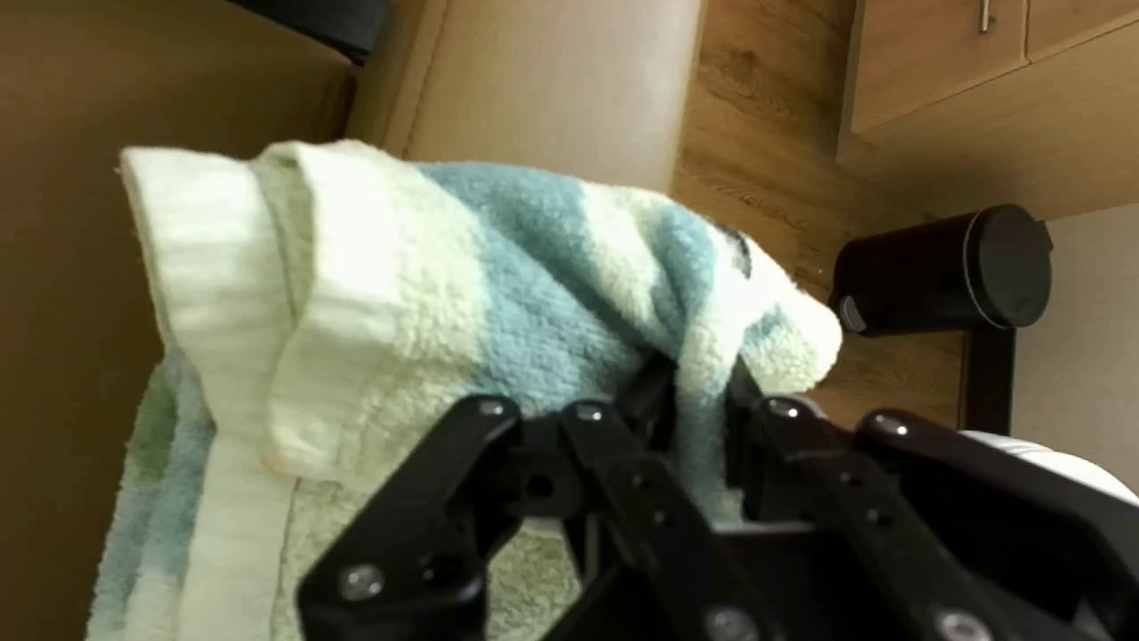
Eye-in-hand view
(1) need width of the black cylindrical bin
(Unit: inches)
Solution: 7.4 in
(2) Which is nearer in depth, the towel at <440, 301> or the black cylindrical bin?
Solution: the towel
